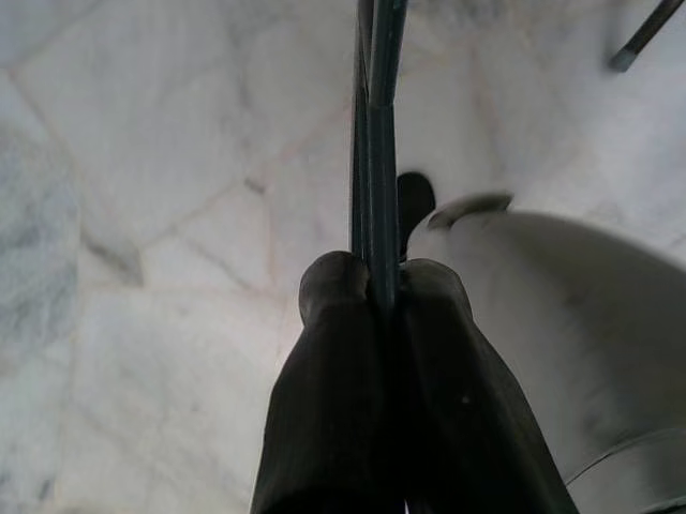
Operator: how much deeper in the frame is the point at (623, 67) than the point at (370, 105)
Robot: 48 cm
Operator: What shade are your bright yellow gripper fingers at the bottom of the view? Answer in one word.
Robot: Black.
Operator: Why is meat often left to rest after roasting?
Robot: So it keeps more of its juices.
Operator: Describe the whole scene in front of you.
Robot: My two dark gripper fingers reach up from the bottom of the view, with a dark, narrow bar between their tips. Below is a pale stone floor with grey veining and visible joints. A large, light, rounded object sits on the right, and the end of a thin dark rod shows in the top right corner.
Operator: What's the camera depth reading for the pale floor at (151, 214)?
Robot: 62 cm
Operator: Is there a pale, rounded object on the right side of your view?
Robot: Yes, there is.
